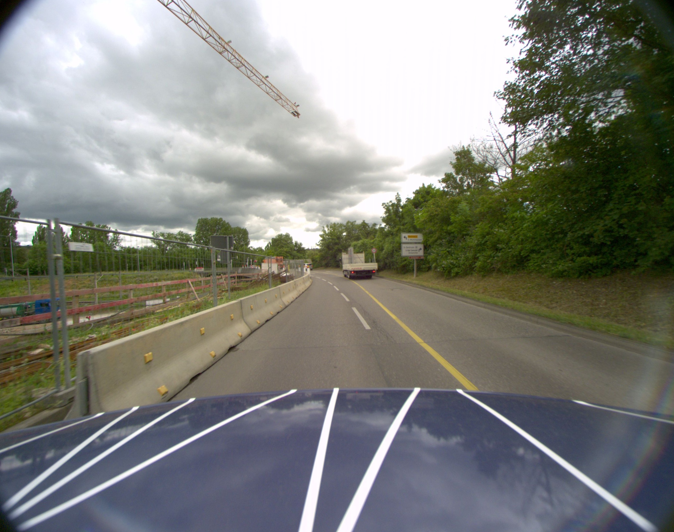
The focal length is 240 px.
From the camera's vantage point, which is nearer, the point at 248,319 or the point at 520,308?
the point at 248,319

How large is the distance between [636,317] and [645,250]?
5.15ft

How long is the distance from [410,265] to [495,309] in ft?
46.4

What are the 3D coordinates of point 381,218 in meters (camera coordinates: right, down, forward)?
(5.51, -5.99, 30.15)

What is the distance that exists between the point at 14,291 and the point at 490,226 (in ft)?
266

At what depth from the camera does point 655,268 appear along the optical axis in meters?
5.93

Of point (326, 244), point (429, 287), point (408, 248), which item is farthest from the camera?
point (326, 244)

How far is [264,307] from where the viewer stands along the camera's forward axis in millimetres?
7207

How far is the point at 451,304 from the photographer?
29.8ft

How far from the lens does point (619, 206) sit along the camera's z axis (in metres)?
5.87

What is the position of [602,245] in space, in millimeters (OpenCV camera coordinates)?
(6636, -506, 6007)

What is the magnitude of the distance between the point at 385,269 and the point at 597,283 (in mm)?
22776

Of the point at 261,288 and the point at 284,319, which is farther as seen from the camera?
the point at 261,288

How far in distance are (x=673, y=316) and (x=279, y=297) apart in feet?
32.3

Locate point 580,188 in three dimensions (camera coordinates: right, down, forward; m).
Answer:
(6.55, -2.08, 6.50)

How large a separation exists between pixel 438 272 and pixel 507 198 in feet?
23.6

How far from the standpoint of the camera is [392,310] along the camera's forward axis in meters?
8.38

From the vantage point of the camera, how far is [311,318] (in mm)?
7681

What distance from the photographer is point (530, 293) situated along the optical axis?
8.28m

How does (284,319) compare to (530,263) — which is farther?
(530,263)

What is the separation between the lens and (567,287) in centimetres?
743

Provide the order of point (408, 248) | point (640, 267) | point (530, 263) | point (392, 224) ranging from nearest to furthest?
point (640, 267)
point (530, 263)
point (408, 248)
point (392, 224)

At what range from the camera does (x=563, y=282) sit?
7.69 metres
